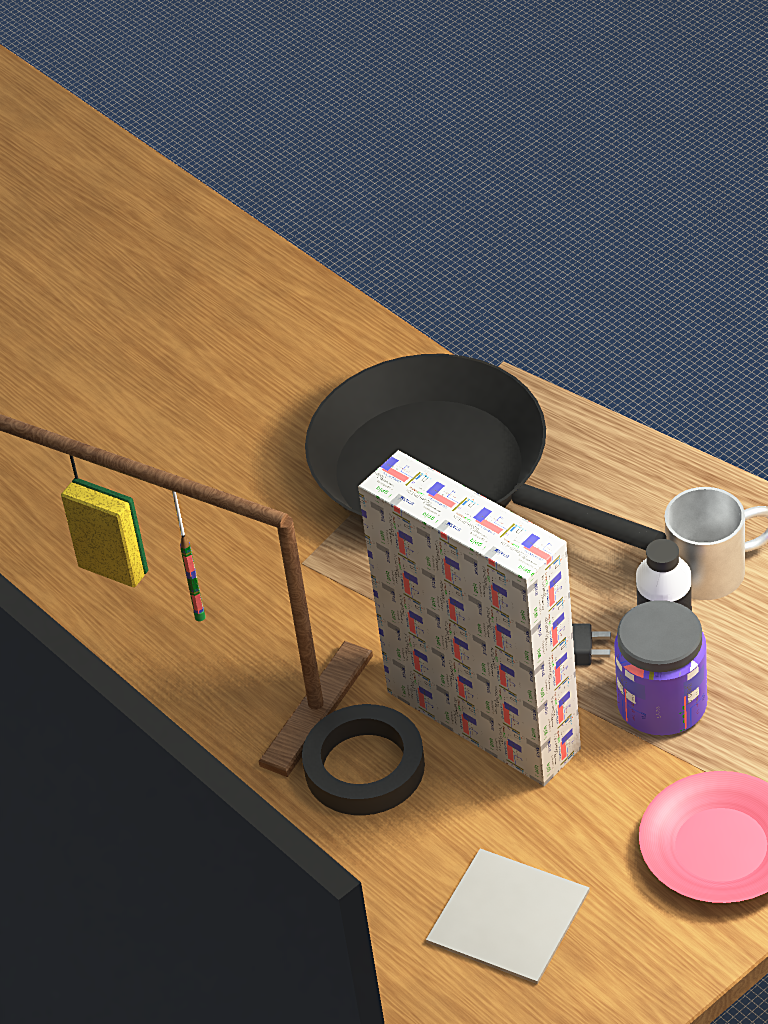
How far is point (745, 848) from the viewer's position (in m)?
2.536

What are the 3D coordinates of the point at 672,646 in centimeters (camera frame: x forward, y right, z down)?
(257.2, 25.6, 12.0)

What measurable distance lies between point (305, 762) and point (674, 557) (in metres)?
0.385

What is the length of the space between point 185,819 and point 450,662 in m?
0.563

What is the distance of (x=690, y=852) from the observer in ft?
8.329

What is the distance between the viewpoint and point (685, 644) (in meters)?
2.573

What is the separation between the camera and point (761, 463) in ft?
12.341

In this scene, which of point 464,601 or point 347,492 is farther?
point 347,492

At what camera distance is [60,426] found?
2991mm

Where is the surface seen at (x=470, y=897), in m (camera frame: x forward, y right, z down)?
(2.528, 0.076, 0.337)

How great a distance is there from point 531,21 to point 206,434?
5.536ft

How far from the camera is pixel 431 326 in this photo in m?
4.001

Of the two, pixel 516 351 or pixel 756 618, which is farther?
pixel 516 351

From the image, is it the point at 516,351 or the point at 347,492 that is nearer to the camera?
the point at 347,492

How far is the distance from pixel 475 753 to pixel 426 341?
0.556 m

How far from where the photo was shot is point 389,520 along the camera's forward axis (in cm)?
250.1

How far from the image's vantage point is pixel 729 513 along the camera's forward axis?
2.746m
